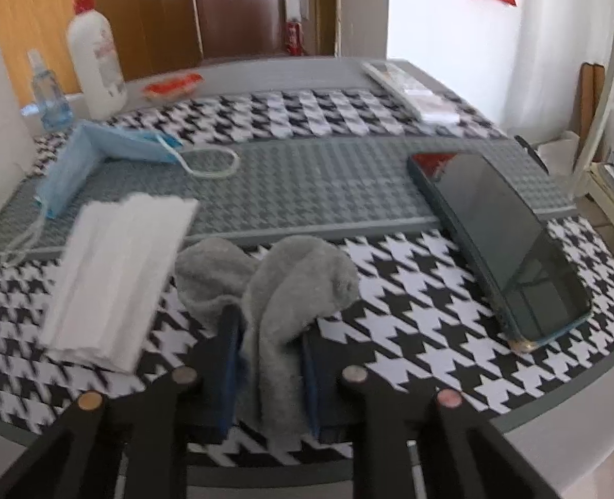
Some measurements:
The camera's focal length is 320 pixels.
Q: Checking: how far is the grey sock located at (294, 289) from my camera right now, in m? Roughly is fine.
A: 0.11 m
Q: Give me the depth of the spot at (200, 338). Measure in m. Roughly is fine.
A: 0.14 m
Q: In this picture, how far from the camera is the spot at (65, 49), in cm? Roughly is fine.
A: 89 cm
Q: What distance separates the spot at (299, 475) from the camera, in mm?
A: 98 mm
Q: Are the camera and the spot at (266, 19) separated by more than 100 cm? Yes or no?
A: yes
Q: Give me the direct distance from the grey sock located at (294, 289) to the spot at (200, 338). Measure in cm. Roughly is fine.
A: 6 cm
